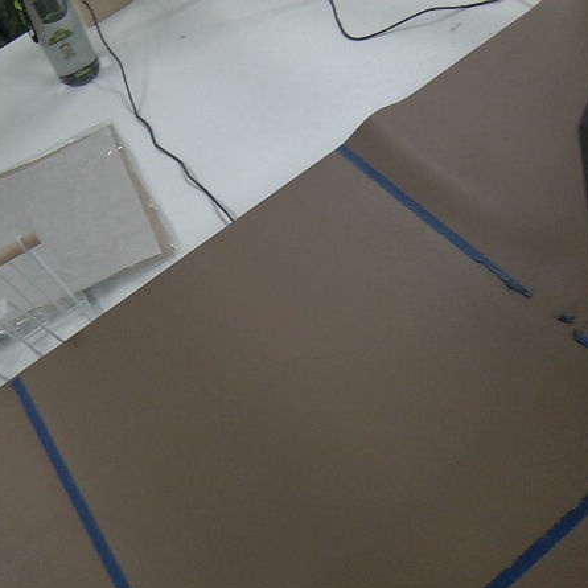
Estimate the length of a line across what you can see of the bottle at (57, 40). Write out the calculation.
Physical size ≈ 6.5 cm
Edge pixels: (43, 47), (82, 28)
Size in the image = √((82 − 43)² + (47 − 28)²) = 43 px
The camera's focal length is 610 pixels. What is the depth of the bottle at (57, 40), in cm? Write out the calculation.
Depth = focal length × physical size ÷ size in the image = 610 × 6.5 ÷ 43 = 92.2 cm
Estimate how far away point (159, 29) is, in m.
0.990
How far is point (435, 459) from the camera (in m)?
0.478
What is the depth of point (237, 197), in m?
0.784
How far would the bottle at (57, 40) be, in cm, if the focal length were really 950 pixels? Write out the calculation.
Depth = focal length × physical size ÷ size in the image = 950 × 6.5 ÷ 43 = 143.6 cm
